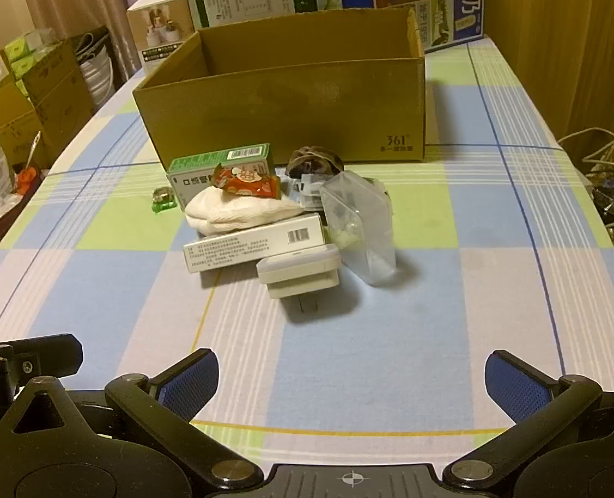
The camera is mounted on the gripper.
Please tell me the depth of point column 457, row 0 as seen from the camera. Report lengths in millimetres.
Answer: 621 millimetres
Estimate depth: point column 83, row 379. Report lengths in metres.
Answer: 0.324 metres
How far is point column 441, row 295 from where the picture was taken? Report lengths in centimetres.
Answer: 32.7 centimetres
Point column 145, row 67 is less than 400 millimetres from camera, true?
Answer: no
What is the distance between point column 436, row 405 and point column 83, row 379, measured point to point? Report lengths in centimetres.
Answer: 30.6 centimetres
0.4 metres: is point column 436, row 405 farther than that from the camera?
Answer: no
